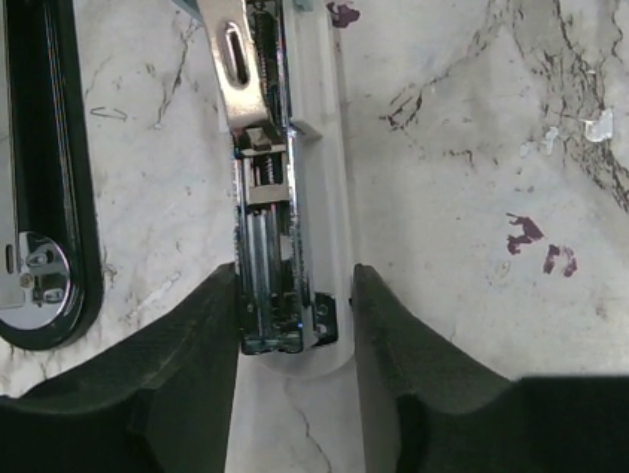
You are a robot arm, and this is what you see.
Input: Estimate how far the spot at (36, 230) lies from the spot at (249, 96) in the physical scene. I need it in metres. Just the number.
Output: 0.085
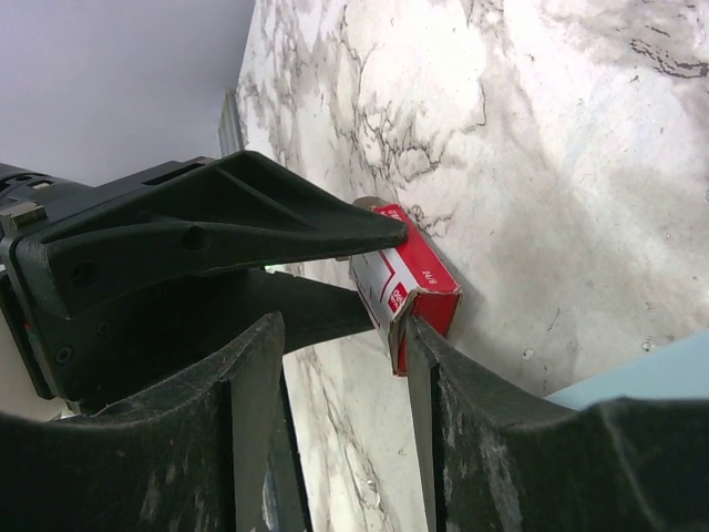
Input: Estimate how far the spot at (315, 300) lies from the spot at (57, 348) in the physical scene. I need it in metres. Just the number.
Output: 0.097
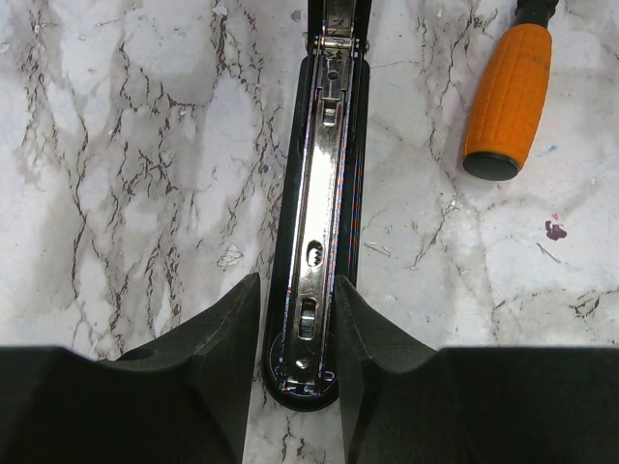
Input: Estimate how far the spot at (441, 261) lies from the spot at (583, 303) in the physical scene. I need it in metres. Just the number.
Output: 0.062
